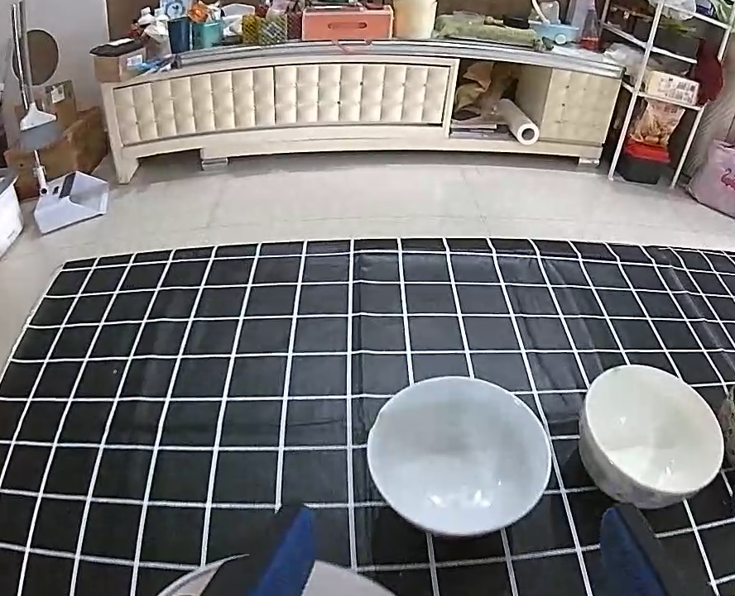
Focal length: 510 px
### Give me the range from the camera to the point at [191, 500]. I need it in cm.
30.7 centimetres

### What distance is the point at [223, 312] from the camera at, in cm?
44.7 centimetres

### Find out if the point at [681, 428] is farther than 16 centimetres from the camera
yep

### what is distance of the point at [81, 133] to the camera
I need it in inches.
59.8 inches

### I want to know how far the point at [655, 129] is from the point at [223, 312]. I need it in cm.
162.5 centimetres

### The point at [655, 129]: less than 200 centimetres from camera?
yep

